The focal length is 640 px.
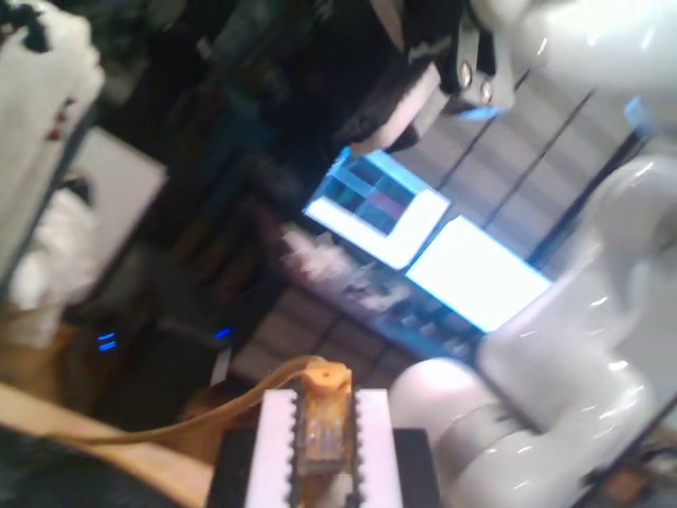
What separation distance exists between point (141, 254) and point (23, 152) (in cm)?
119.3

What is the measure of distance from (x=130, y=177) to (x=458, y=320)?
61.04 inches

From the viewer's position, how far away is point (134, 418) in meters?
1.798

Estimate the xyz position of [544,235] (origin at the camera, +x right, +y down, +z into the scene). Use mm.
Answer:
(960, -110, 3041)

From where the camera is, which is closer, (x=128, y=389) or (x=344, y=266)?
(x=128, y=389)

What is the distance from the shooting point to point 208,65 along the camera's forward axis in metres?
2.849

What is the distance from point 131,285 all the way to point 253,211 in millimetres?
794

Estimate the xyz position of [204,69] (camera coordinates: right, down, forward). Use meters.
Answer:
(-0.592, -0.830, 2.844)

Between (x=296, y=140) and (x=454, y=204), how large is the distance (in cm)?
78.6

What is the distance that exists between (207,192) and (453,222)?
107.6 centimetres

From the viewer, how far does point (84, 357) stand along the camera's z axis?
6.705 ft

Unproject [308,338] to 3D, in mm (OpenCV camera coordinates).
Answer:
(-125, 314, 2554)

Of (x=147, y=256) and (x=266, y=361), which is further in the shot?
(x=266, y=361)

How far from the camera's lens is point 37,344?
4.791ft

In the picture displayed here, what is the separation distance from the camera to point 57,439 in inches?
22.33

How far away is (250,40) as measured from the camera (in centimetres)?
290.2

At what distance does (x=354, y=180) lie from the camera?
112.13 inches

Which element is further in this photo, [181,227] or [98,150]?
[181,227]

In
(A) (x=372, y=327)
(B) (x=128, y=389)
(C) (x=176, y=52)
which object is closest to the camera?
(B) (x=128, y=389)

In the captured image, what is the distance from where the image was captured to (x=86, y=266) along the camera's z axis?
1.560 m

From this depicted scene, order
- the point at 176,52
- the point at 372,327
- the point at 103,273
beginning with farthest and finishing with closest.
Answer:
the point at 176,52, the point at 372,327, the point at 103,273

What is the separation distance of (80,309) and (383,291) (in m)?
1.160

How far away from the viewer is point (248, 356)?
256.2cm
